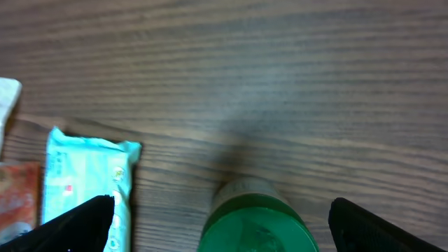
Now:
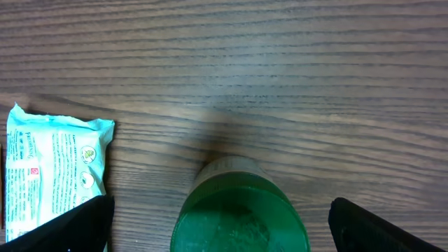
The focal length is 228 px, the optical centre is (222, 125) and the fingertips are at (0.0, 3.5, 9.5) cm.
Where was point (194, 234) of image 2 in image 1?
[217, 251]
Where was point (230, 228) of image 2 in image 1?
[249, 246]
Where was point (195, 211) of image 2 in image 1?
[218, 230]
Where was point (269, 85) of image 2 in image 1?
[282, 110]
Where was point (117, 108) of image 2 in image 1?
[143, 131]
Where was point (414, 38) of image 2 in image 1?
[419, 67]
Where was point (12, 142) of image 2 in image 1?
[52, 161]
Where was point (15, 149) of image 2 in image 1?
[53, 167]
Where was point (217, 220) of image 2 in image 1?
[238, 238]
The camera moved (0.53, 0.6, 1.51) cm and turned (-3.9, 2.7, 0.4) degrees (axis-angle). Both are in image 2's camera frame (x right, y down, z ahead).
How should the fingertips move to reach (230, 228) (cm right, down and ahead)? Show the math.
Same point in image 1: (249, 246)
Lens distortion: small
With the camera's turn undone = (249, 246) rotated by (3.9, -2.7, -0.4) degrees = (238, 226)
Parallax in x = 238 − 230 = 8 px, too small to triangulate
Depth ≈ 9.3 cm
Right of the camera = (x − centre x) × depth ÷ focal length = (230 − 222) × 9.3 ÷ 228 = 0.3 cm
Down from the camera = (y − centre y) × depth ÷ focal length = (228 − 125) × 9.3 ÷ 228 = 4.2 cm
From the fingertips = (right, down, depth) − fingertips = (0.3, 4.2, 9.3) − (0.0, 3.5, 9.5) = (0.3, 0.7, -0.2) cm
Between the fingers? yes
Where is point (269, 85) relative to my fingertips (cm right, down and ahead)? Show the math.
Same point in image 1: (282, 110)
Lens distortion: small
With the camera's turn undone = (282, 110) rotated by (3.9, -2.7, -0.4) degrees = (271, 94)
Parallax in y = 94 − 85 = 9 px, too small to triangulate
Depth ≈ 18.5 cm
Right of the camera = (x − centre x) × depth ÷ focal length = (269 − 222) × 18.5 ÷ 228 = 3.8 cm
Down from the camera = (y − centre y) × depth ÷ focal length = (85 − 125) × 18.5 ÷ 228 = -3.2 cm
From the fingertips = (right, down, depth) − fingertips = (3.8, -3.2, 18.5) − (0.0, 3.5, 9.5) = (3.8, -6.7, 9.0) cm
Between the fingers? no
